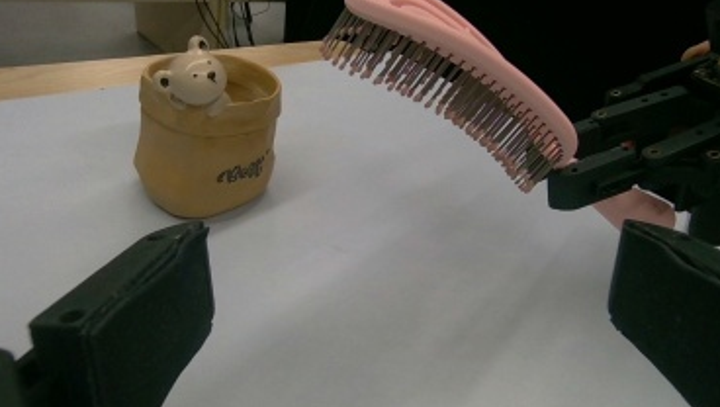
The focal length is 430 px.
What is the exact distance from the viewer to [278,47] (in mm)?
575

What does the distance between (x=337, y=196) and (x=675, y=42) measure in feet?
3.143

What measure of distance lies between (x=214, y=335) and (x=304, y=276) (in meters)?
0.062

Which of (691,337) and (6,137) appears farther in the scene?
(6,137)

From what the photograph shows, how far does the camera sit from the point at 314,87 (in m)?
0.461

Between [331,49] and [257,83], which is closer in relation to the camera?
[331,49]

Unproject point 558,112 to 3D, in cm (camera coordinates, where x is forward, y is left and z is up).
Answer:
(16.2, -7.6, 3.5)

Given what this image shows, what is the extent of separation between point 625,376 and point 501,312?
8.0 centimetres

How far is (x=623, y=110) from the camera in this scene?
0.225 metres

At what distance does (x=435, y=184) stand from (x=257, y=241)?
0.170 metres

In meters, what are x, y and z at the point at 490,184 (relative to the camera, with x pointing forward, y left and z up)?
(0.390, -0.120, 0.017)

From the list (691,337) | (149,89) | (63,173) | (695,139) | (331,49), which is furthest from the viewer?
(63,173)

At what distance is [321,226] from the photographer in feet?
0.948

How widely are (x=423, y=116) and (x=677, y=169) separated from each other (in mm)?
302

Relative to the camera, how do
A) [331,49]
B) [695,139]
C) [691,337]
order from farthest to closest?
[695,139], [331,49], [691,337]

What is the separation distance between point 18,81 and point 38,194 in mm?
185

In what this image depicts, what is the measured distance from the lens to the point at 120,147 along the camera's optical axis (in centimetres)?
30.1

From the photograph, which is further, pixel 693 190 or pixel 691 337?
pixel 693 190

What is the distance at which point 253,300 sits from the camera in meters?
0.229

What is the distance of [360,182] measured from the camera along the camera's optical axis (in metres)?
0.341

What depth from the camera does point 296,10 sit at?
4.748ft

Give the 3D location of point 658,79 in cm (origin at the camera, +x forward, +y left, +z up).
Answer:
(23.4, -16.7, 6.9)

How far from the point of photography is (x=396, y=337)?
9.14 inches
